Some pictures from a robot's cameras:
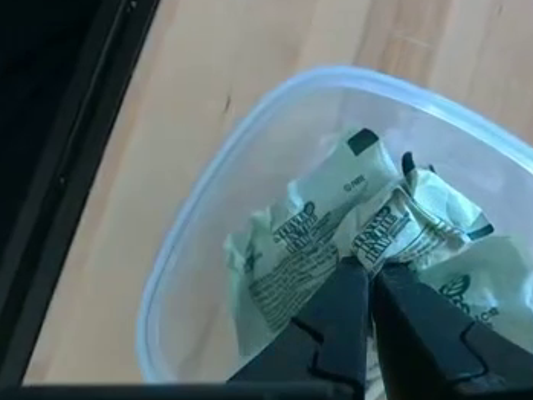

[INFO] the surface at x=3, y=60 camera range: 37.8 cm.
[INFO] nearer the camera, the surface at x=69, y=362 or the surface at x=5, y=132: The surface at x=69, y=362.
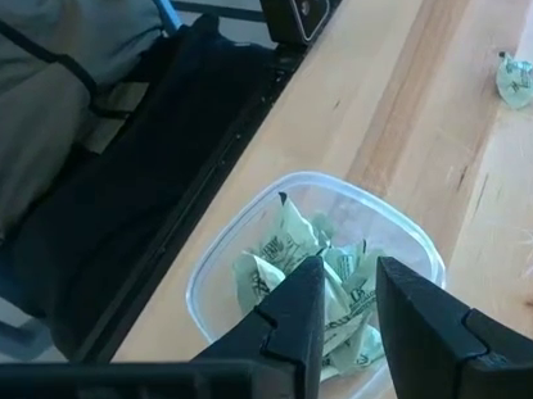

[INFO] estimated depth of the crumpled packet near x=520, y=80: 23.4 cm.
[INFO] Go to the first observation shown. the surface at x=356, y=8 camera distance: 16.6 cm.
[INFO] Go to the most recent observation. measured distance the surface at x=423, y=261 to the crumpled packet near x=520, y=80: 15.5 cm.
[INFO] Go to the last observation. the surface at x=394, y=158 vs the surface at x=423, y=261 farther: The surface at x=394, y=158.
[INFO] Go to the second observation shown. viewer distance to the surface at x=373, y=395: 17.6 cm.
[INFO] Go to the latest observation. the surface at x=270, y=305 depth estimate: 7.7 cm.
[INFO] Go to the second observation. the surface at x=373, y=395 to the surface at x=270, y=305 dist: 12.8 cm.
